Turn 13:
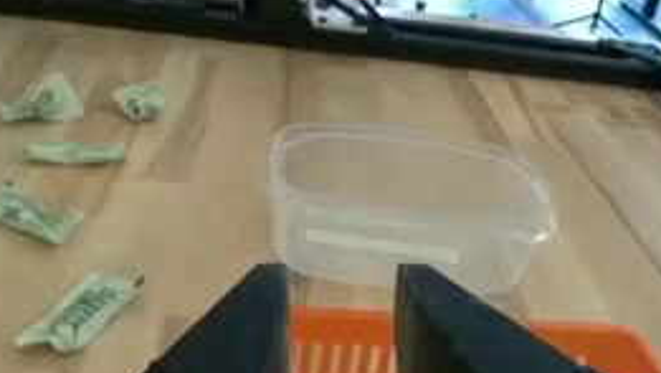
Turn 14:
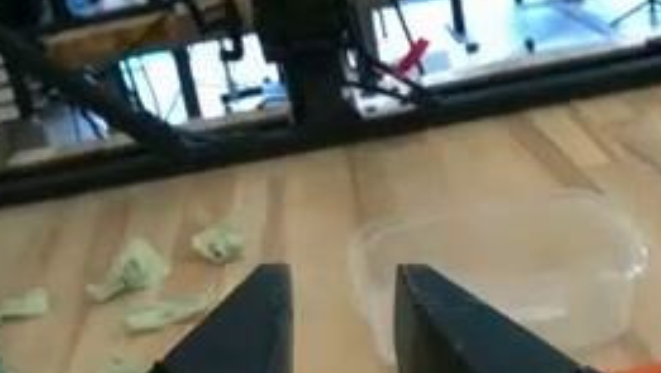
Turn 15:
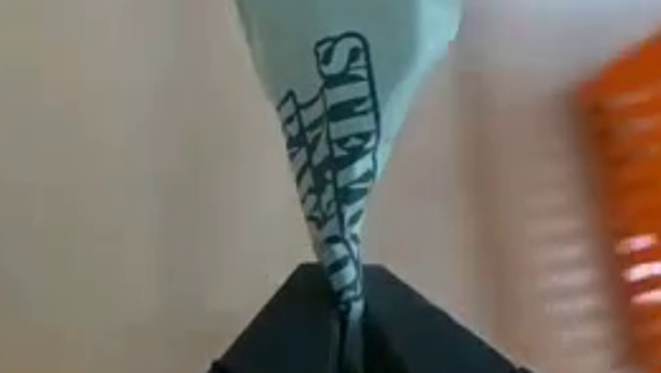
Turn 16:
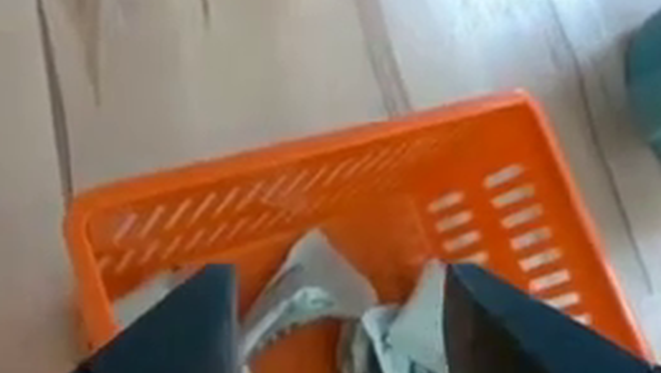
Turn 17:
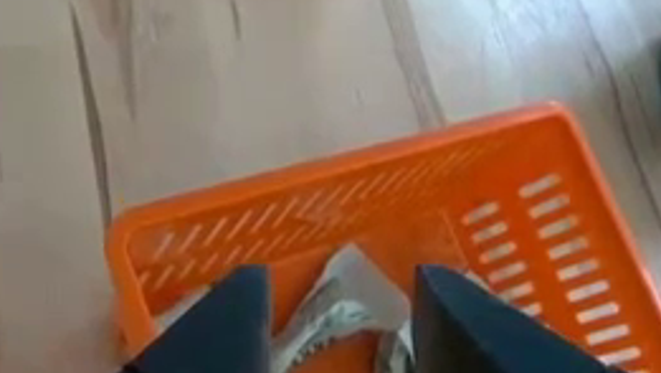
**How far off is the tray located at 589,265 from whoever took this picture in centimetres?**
25.6 cm

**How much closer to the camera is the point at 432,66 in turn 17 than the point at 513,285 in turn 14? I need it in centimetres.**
15.8 cm

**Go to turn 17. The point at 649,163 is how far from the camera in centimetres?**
35.7 cm

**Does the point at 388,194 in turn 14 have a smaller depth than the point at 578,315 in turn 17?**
no

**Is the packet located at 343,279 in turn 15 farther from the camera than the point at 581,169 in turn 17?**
no

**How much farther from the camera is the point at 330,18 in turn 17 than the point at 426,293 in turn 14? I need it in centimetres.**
19.9 cm

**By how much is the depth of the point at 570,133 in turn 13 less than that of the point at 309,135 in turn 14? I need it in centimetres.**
10.8 cm

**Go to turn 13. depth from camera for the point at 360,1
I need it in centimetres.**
75.0 cm

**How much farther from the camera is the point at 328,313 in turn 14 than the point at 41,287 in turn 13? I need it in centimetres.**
11.5 cm

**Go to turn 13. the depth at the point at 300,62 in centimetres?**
71.1 cm

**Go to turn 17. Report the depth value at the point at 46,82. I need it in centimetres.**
23.7 cm

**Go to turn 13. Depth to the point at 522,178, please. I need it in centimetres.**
48.0 cm

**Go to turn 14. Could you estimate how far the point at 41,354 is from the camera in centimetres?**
49.7 cm

